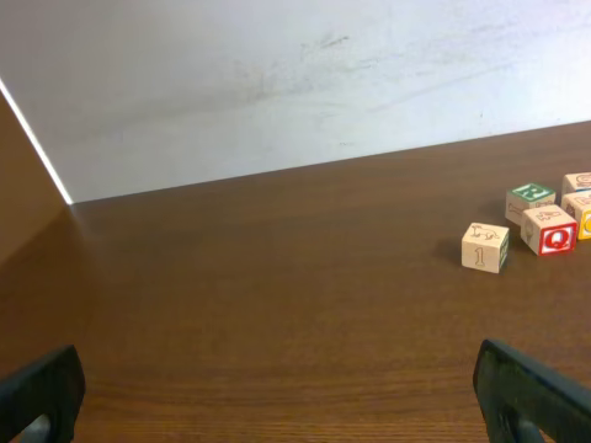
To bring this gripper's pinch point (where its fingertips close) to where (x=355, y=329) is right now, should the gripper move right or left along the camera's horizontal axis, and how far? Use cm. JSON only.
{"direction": "right", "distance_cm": 5.3}

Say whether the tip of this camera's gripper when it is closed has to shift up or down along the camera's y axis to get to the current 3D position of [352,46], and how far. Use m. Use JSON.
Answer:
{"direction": "up", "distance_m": 0.270}

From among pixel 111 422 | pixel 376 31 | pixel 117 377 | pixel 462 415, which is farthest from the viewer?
pixel 376 31

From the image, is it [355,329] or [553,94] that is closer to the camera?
[355,329]

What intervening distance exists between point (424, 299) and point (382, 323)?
0.140ft

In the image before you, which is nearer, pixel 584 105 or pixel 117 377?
pixel 117 377

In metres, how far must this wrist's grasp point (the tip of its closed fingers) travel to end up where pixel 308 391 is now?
0.210

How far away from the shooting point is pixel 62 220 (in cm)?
67.5

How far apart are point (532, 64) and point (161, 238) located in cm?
54.0

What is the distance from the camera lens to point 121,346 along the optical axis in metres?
0.368

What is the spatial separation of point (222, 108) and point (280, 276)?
0.317m

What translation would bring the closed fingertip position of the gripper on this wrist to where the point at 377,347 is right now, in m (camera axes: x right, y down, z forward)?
(0.066, 0.062, 0.211)

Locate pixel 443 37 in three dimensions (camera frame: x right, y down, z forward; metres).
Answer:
(0.191, -0.238, 0.521)

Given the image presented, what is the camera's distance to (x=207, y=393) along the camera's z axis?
0.302m

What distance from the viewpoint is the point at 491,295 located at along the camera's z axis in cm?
32.7

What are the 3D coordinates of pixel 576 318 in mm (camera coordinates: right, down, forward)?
(202, 70, 292)

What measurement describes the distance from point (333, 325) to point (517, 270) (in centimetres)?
16.5

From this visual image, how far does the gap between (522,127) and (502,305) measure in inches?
14.19

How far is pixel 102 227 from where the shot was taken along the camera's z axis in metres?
0.611

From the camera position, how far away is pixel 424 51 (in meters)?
0.533

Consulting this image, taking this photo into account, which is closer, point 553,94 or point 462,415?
point 462,415

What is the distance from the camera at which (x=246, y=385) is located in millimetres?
301

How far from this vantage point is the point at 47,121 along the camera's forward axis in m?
0.654

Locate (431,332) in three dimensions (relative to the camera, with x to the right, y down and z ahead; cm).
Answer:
(10.3, 8.5, 30.8)

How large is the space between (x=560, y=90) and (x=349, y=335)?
0.463 m

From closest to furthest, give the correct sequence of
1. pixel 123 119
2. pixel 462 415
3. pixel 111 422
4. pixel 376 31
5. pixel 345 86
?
pixel 462 415 → pixel 111 422 → pixel 376 31 → pixel 345 86 → pixel 123 119

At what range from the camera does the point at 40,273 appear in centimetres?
52.5
